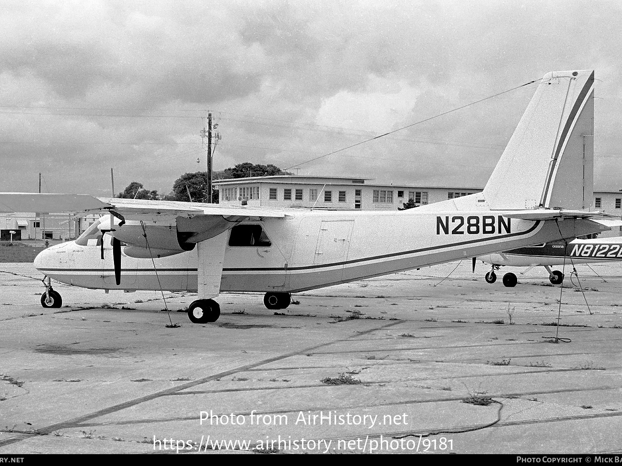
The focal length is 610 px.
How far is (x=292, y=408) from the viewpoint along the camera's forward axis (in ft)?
24.3

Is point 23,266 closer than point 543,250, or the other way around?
point 543,250

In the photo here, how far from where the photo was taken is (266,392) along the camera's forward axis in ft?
26.9

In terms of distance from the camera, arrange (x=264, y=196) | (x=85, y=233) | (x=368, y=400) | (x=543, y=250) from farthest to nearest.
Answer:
1. (x=264, y=196)
2. (x=543, y=250)
3. (x=85, y=233)
4. (x=368, y=400)

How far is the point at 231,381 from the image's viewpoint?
8877 millimetres

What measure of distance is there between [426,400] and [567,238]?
9.21 metres

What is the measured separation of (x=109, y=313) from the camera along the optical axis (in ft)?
55.8

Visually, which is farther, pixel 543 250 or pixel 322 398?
pixel 543 250

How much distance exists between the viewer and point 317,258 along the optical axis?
626 inches

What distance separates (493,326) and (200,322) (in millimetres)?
7042

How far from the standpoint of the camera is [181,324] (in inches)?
592

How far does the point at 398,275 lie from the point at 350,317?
1566 cm

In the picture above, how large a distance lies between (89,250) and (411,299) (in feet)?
33.9

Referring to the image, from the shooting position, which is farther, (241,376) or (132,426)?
(241,376)

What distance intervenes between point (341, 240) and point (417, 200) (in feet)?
194

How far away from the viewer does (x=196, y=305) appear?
15083 mm

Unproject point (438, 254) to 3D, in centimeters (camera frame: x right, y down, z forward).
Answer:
(320, 55, 1546)

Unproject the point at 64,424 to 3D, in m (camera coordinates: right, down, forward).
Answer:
(-2.73, 2.13, 6.78)

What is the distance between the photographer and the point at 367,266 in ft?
51.6

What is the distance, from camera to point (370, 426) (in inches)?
265

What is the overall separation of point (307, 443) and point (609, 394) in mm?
4387

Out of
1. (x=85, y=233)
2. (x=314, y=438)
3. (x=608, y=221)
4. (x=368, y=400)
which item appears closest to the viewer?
(x=314, y=438)

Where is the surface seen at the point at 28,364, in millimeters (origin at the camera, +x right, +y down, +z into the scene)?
(-4676, 2178, 10121)
